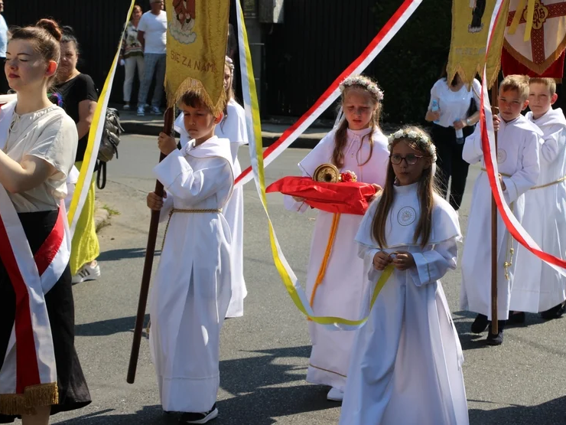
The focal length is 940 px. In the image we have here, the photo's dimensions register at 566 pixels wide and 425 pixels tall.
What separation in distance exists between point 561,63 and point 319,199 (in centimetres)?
245

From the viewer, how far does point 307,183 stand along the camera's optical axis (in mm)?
5308

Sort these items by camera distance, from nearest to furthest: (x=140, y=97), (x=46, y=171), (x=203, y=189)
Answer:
(x=46, y=171) → (x=203, y=189) → (x=140, y=97)

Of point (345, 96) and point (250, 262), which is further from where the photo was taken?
point (250, 262)

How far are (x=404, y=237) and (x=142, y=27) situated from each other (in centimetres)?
1310

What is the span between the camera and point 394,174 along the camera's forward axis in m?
4.62

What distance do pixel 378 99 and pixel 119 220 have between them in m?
4.98

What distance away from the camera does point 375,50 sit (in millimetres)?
5972

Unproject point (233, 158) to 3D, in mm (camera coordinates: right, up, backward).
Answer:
(-351, 381, -6703)

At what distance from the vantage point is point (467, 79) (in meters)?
5.90

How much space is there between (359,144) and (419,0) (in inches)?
39.9

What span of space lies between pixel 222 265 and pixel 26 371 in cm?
125

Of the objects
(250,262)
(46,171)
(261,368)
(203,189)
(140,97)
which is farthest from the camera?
(140,97)

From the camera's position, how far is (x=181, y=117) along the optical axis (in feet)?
23.9

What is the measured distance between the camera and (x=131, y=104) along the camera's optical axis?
63.9 feet

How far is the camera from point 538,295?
7.00 m

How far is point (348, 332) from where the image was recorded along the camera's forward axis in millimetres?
5355

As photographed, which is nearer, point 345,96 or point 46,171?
point 46,171

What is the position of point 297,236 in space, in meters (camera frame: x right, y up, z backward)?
(0.15, -0.23, -9.32)

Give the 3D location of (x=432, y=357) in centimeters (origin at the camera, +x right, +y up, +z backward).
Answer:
(70, -68, -441)

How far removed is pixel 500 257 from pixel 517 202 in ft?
1.39

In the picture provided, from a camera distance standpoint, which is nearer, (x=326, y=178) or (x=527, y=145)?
(x=326, y=178)

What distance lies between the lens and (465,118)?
10694 millimetres
